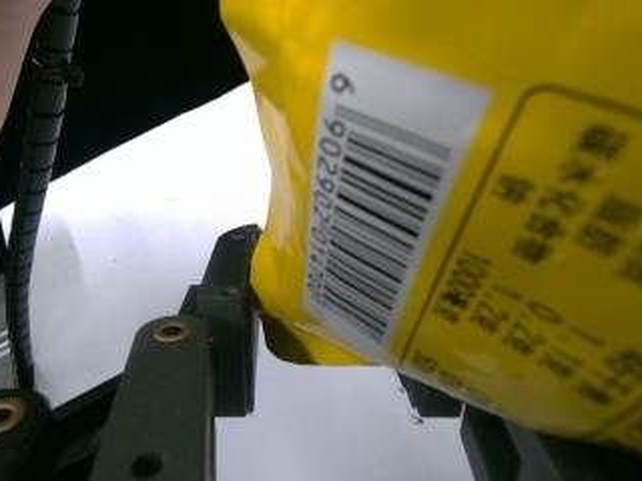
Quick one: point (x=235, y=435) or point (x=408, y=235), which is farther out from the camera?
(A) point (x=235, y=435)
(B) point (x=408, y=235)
(A) point (x=235, y=435)

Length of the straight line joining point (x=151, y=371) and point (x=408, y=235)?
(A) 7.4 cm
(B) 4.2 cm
(B) 4.2 cm

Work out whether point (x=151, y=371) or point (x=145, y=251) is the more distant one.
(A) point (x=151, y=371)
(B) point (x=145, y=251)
(B) point (x=145, y=251)

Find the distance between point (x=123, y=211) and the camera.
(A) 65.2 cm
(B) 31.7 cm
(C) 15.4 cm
(B) 31.7 cm

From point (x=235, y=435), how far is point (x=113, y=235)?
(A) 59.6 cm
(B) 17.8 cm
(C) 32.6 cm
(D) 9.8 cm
(B) 17.8 cm

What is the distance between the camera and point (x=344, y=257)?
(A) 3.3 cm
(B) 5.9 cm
(B) 5.9 cm

